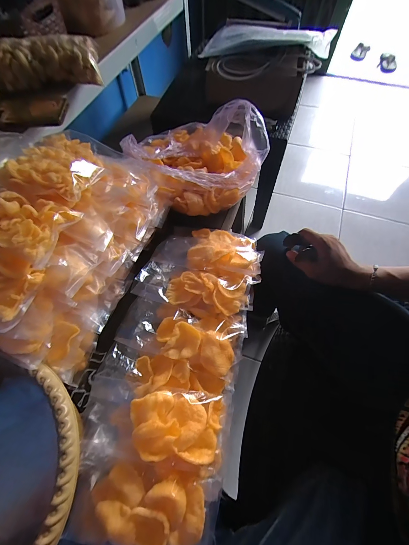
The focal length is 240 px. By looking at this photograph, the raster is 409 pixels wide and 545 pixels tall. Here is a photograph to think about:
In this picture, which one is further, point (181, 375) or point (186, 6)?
point (186, 6)

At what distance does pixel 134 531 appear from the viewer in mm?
269

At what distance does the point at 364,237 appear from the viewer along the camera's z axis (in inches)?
44.18

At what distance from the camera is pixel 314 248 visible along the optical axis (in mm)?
428

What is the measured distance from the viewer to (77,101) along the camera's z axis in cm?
54.7

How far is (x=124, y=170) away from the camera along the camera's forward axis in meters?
0.381

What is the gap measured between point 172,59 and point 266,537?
1.529 m

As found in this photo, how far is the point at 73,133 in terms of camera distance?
0.368m

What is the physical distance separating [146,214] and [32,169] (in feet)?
0.659

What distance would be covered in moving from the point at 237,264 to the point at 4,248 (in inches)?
12.67

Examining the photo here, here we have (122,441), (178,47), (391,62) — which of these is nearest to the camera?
(122,441)

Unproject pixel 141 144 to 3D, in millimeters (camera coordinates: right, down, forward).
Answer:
(-149, -305, 570)

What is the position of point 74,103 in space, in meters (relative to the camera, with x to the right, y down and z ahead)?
(-0.297, -0.389, 0.548)

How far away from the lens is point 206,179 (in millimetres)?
467

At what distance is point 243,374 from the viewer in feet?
2.631

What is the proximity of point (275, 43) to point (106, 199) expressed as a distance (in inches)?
24.75

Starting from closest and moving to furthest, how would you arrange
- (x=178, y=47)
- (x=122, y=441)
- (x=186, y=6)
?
(x=122, y=441)
(x=186, y=6)
(x=178, y=47)

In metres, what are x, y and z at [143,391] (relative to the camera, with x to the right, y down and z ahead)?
(-0.088, 0.173, 0.345)

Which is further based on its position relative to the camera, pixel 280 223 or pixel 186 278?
pixel 280 223

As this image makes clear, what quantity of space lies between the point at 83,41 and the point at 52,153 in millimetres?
410

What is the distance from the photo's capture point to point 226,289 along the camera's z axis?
411 millimetres

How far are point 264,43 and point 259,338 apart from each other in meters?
0.882

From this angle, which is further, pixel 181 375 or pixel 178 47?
pixel 178 47
